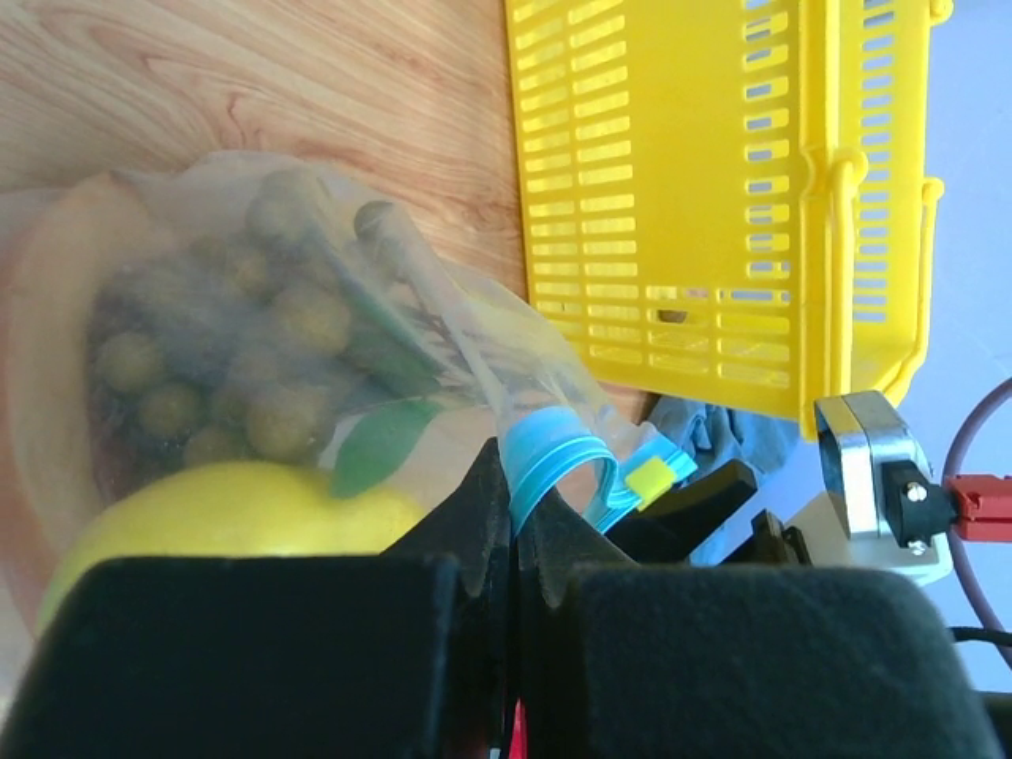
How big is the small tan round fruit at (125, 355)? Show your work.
True size ≈ 2.5 cm
Endpoints: (115, 335), (142, 389)
Size in the image = sqrt((142 - 115)^2 + (389 - 335)^2) = 60 px
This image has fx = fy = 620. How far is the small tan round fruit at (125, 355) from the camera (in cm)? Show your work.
Distance = focal length * true size / size in the image = 620 * 2.5 / 60 = 25.8 cm
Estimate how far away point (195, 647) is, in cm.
3.2
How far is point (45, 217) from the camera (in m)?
0.251
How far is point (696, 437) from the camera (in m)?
0.632
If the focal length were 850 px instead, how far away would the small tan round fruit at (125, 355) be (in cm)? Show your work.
Distance = focal length * true size / size in the image = 850 * 2.5 / 60 = 35.4 cm
